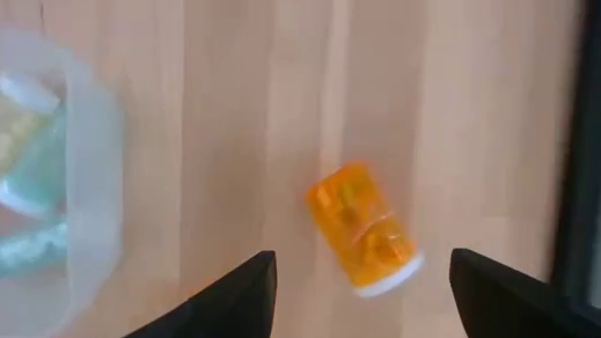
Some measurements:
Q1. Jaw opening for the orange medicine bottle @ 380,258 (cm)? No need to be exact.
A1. Maybe 4 cm.

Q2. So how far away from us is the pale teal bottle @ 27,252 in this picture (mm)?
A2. 195 mm.

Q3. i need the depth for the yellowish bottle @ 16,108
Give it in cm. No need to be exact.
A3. 20 cm from the camera.

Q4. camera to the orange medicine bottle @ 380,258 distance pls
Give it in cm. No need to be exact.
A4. Somewhere near 21 cm.

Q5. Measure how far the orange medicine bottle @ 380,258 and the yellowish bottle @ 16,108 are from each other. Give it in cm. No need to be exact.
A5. approx 21 cm

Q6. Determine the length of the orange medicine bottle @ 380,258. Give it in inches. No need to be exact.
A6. Roughly 3 in.

